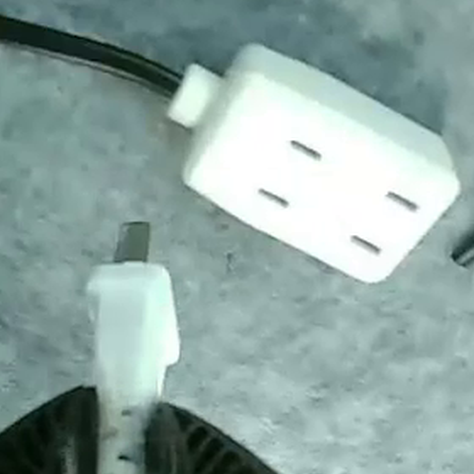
[INFO] required jaw opening for the outlet socket (cm): 3.3
[INFO] the outlet socket size along longest axis (cm): 5.6
[INFO] the white two-prong plug depth (from camera) (cm): 13.1
[INFO] the outlet socket distance to camera (cm): 14.6
